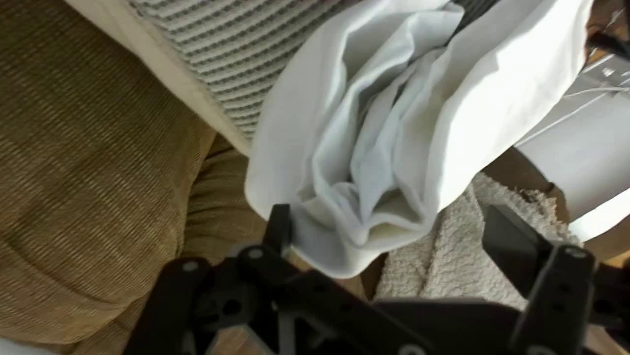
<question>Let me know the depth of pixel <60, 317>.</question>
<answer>33.7cm</answer>
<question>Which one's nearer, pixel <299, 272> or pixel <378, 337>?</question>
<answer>pixel <378, 337></answer>
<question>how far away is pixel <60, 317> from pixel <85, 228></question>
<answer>9.7cm</answer>
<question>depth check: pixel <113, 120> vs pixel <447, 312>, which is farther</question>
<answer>pixel <113, 120></answer>
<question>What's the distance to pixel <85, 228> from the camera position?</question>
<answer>31.4cm</answer>
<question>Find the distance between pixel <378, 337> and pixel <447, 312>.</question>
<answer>2.8cm</answer>
